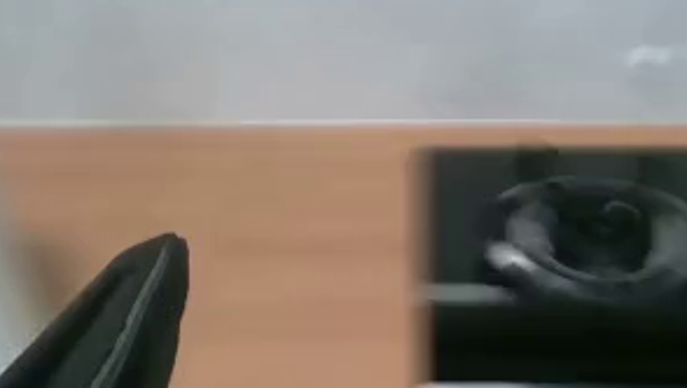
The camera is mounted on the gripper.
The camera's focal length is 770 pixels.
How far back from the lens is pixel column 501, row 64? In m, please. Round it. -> Approx. 0.87 meters.
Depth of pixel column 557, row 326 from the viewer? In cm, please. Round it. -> Approx. 55 centimeters.
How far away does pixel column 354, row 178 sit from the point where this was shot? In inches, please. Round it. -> Approx. 29 inches.
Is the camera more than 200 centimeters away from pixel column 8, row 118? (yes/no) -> No.
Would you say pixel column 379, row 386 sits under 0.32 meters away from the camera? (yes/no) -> No.
